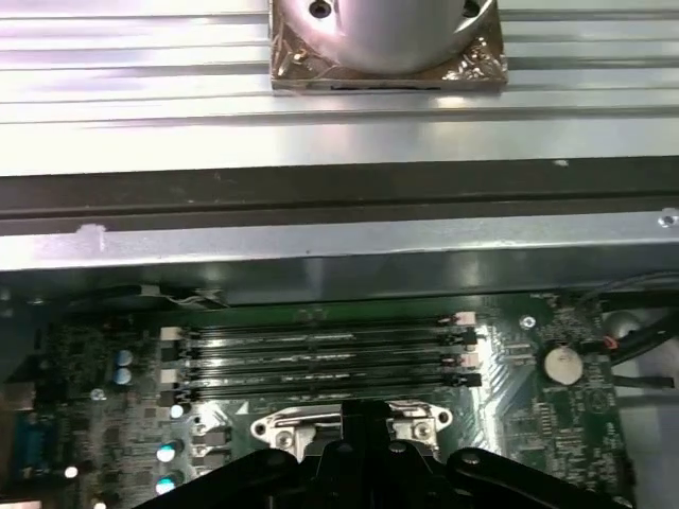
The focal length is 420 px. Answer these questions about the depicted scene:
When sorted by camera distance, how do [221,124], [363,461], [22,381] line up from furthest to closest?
[221,124], [22,381], [363,461]

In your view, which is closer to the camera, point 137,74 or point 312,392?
point 312,392

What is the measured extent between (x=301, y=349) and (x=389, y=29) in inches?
7.47

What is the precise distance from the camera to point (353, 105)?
0.932ft

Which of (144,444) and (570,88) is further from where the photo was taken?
(570,88)

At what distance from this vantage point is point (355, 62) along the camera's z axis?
0.893 feet

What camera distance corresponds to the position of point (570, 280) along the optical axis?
0.212m

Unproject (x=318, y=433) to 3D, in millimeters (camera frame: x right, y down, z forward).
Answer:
(-9, 87, 210)

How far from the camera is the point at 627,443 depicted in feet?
0.761

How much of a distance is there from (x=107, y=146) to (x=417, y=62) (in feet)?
0.681

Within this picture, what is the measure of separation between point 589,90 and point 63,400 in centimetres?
37.9

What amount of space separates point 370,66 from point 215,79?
105mm

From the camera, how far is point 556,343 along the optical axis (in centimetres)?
22.7

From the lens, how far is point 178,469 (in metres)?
0.208

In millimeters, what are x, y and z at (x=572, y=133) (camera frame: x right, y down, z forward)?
(162, -87, 286)

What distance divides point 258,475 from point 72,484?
15.9 centimetres

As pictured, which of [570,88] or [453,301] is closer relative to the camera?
[453,301]

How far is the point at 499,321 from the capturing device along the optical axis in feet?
0.754

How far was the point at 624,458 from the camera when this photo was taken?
21.5 centimetres

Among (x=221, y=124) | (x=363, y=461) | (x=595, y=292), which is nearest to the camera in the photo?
(x=363, y=461)

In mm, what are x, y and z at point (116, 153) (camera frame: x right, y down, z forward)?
(-142, -68, 269)

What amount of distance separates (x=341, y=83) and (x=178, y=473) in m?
0.248

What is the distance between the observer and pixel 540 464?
0.215 metres
